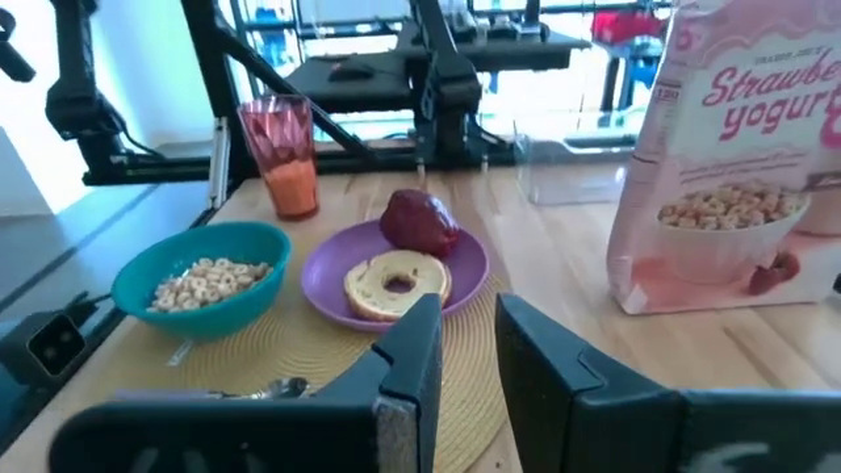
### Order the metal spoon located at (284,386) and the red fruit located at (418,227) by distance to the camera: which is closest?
The metal spoon.

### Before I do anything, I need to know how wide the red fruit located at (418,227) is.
Around 8.4 cm.

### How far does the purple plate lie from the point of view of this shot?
Around 50.8 cm.

